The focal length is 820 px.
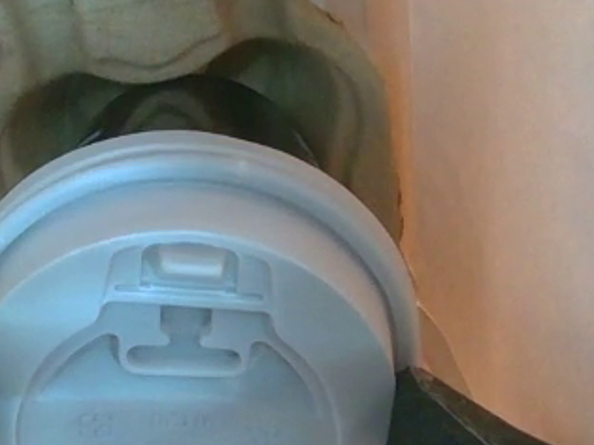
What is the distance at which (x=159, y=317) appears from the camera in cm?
13.0

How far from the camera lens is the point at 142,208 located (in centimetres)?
12.9

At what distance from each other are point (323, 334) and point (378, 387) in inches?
0.57

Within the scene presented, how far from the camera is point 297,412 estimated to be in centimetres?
14.0

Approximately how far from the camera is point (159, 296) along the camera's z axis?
0.415 feet

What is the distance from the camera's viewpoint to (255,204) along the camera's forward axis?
0.439ft

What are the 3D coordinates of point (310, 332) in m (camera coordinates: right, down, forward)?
(0.002, 0.018, 0.133)

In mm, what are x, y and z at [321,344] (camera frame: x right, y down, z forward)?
(4, 20, 134)

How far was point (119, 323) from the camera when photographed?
13.0cm

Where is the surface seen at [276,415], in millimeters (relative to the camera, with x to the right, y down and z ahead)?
(-4, 34, 140)

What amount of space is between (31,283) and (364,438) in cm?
6.3

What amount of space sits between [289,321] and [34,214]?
4.6cm

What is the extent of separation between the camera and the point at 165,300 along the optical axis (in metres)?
0.13

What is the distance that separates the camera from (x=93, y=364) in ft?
0.44

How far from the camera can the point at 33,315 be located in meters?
0.13
